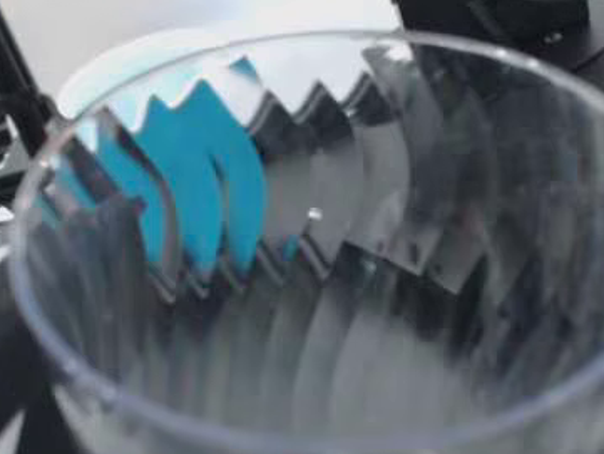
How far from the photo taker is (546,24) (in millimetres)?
498

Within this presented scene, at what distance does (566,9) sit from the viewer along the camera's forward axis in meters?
0.496

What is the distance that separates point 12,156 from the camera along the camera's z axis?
75.2 centimetres

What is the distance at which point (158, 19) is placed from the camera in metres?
0.828

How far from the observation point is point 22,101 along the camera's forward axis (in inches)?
27.52

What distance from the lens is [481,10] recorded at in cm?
48.2

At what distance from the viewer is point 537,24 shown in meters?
0.496
